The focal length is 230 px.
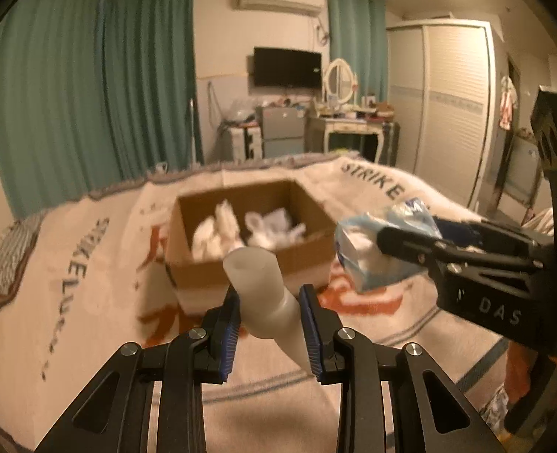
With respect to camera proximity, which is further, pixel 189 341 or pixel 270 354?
pixel 270 354

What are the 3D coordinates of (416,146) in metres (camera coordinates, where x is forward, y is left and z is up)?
(2.115, -1.552, 0.904)

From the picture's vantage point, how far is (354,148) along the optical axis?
2.406 meters

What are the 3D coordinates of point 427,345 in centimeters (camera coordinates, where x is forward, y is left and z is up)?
(22.5, -20.1, -15.5)

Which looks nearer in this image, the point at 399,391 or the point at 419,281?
the point at 399,391

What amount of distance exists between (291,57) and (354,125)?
926mm

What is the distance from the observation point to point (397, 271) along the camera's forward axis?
5.10 inches

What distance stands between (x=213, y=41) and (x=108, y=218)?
2040 millimetres

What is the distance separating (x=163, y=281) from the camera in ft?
1.110

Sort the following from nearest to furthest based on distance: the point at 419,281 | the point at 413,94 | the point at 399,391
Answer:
the point at 399,391 → the point at 419,281 → the point at 413,94

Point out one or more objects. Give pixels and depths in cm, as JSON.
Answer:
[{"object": "wardrobe", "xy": [445, 106], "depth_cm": 157.5}, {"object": "open cardboard box", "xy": [216, 281], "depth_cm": 24.3}, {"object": "wall TV", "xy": [288, 67], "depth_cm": 184.6}]

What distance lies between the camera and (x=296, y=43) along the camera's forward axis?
1762 mm

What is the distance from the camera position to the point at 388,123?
209.0 cm

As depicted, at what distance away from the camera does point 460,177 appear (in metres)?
1.666

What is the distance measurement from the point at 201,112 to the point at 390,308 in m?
2.194

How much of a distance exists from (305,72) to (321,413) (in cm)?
248.1

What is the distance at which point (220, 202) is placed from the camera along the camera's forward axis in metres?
0.390

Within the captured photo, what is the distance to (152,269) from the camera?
35.5 cm
